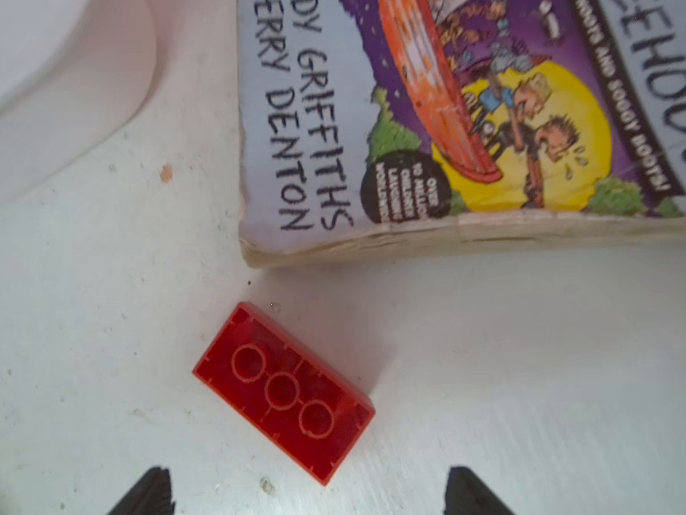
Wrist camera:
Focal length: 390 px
A hand sweeping in sideways from the left side of the frame would come level with which one first, the upturned red brick seen at column 283, row 391 or the paperback book?
The upturned red brick

In the camera image, is it false that the paperback book isn't on the upturned red brick seen at column 283, row 391's right?
Yes

